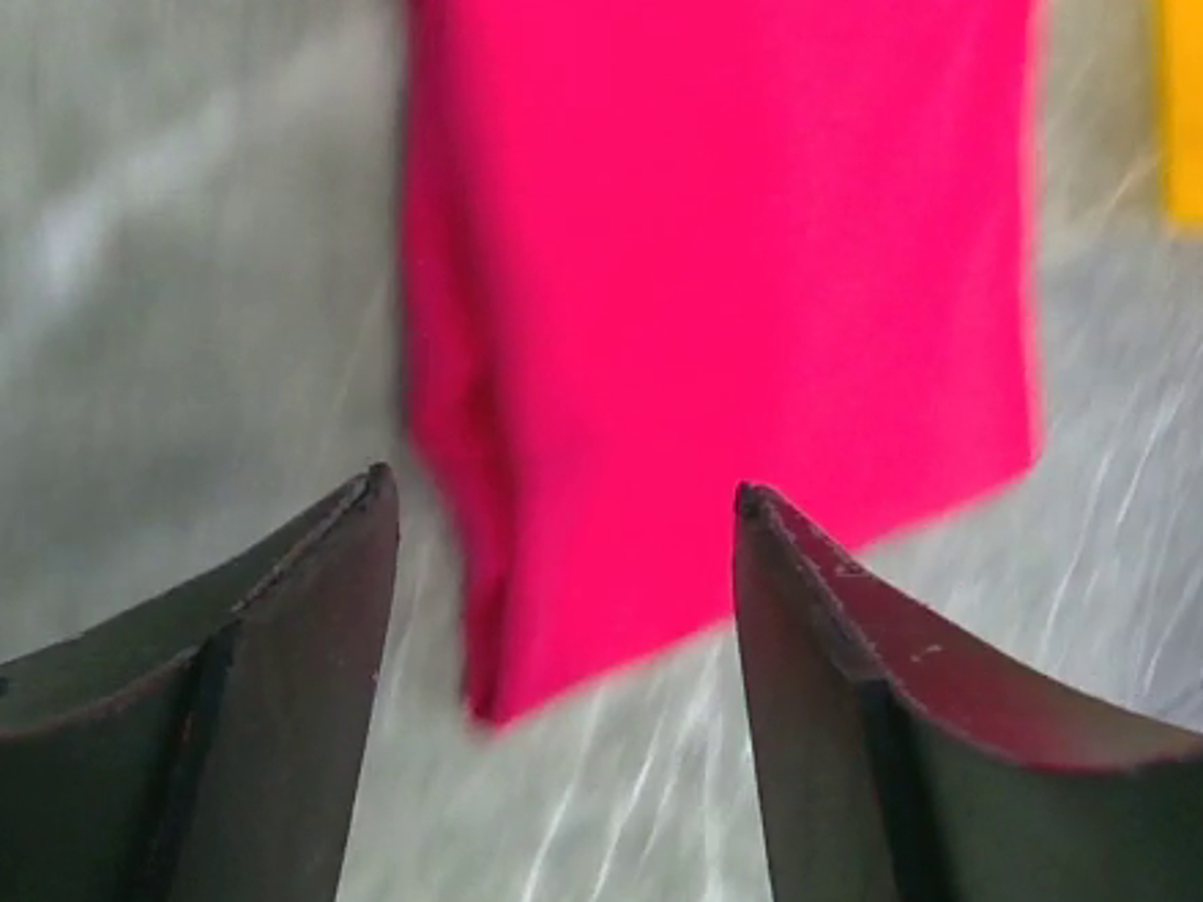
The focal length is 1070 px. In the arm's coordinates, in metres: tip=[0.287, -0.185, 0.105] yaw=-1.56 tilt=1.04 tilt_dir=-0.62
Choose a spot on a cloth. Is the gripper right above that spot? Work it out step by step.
Cloth: at (723, 56)
Spot straight below the gripper: (242, 422)
Offset right in the image ≈ 0.119 m
Offset up in the image ≈ 0.086 m
Image right, in the arm's axes = (cos(yaw), sin(yaw)) = (cos(-1.56), sin(-1.56)) = (0.011, -1.000)
Image up, in the arm's axes = (-sin(yaw), cos(yaw)) = (1.000, 0.011)
Move = offset right * image right + offset up * image up = 0.119 * (0.011, -1.000) + 0.086 * (1.000, 0.011) = (0.087, -0.118) m
New position = tip + move = (0.287, -0.185) + (0.087, -0.118) = (0.374, -0.303) m
Length of the move = sqrt(0.087^2 + (-0.118)^2) = 0.147 m
Lined up (within 0.02 m)? 0.147 >= 0.02, so no
